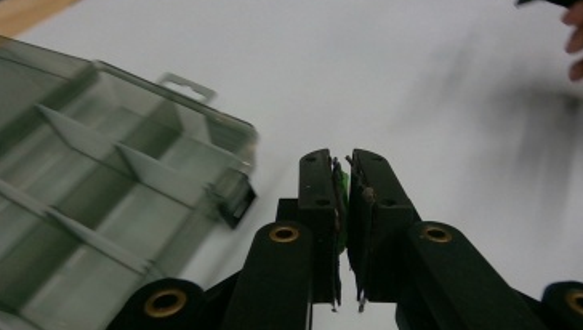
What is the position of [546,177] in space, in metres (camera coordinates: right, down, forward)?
(0.189, 0.009, 0.246)

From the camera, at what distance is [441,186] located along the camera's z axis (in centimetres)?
23.9

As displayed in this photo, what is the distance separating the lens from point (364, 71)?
303 mm

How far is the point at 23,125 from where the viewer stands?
22.0 centimetres

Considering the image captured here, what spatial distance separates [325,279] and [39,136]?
0.769ft

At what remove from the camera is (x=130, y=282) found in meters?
0.20

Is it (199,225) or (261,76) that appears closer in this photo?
(199,225)

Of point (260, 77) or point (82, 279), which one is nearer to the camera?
point (82, 279)

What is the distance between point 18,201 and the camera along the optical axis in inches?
8.36

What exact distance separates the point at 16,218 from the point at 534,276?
32.1 centimetres

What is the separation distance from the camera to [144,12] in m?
0.34

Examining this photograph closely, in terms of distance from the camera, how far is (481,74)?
0.999ft

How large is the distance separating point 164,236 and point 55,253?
56 millimetres

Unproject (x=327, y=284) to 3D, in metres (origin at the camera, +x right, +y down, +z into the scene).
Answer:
(0.009, 0.028, 0.082)

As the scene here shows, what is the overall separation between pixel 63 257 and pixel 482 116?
0.31 metres

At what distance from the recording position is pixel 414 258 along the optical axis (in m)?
0.07

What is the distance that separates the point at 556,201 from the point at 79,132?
1.052 feet

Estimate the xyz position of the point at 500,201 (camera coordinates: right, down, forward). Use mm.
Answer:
(146, 25, 234)

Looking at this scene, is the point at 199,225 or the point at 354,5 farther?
the point at 354,5

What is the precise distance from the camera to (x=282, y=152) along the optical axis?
25.3 centimetres

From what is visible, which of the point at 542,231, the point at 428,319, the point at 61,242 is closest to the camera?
the point at 428,319

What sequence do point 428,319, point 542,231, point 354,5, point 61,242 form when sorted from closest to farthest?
point 428,319 < point 61,242 < point 542,231 < point 354,5
